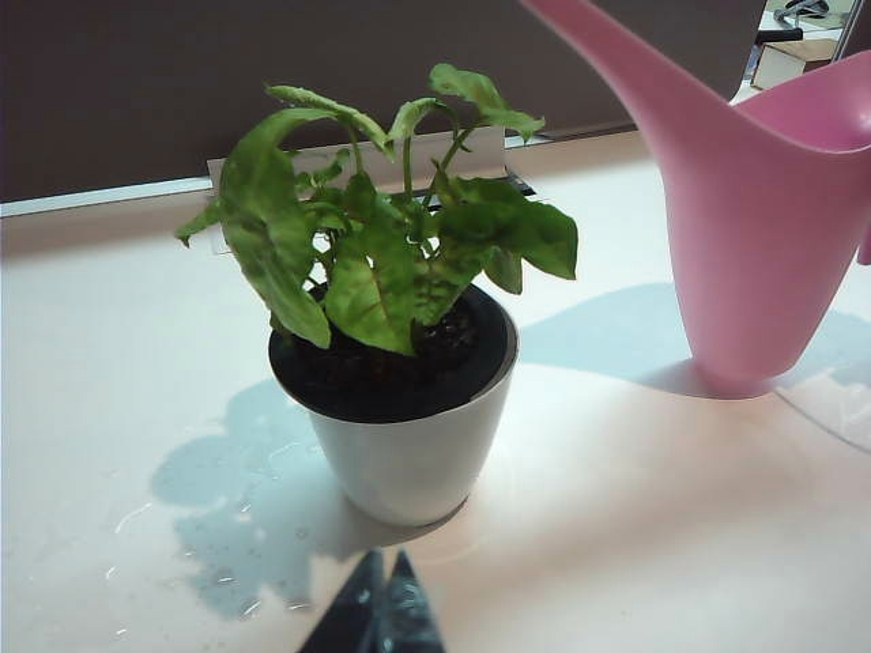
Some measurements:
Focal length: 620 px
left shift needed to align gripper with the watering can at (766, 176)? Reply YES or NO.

NO

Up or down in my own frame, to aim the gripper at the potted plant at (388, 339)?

Down

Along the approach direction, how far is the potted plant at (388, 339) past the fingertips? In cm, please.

Approximately 13.3 cm

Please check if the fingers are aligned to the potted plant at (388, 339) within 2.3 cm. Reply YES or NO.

NO

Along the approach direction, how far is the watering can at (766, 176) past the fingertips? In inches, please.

Approximately 11.6 in

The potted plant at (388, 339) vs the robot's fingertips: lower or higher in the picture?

Higher

